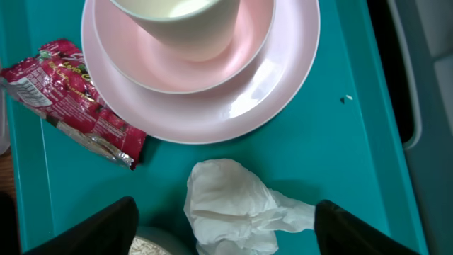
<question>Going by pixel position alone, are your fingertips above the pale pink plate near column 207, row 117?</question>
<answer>no</answer>
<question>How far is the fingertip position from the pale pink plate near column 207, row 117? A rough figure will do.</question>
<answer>0.10 m</answer>
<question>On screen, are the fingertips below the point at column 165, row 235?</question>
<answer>no</answer>
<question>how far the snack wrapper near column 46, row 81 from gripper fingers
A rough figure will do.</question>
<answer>0.19 m</answer>
